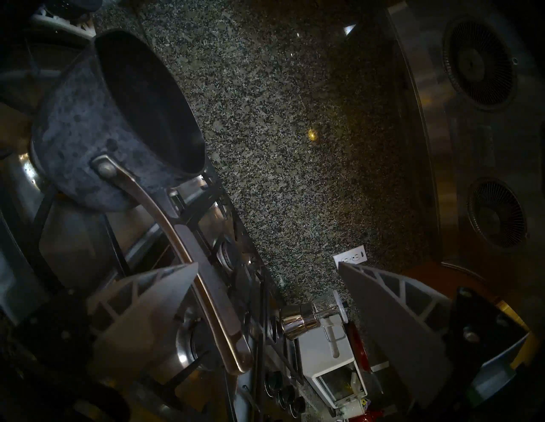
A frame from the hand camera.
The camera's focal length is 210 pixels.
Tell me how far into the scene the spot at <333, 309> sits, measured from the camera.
around 57.0cm
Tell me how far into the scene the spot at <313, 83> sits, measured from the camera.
around 52.3cm
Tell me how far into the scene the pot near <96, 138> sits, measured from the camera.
around 11.2cm
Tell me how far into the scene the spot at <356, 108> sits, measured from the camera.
around 54.4cm
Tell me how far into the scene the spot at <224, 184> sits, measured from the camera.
around 62.5cm
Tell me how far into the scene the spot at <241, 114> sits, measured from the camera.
around 55.3cm
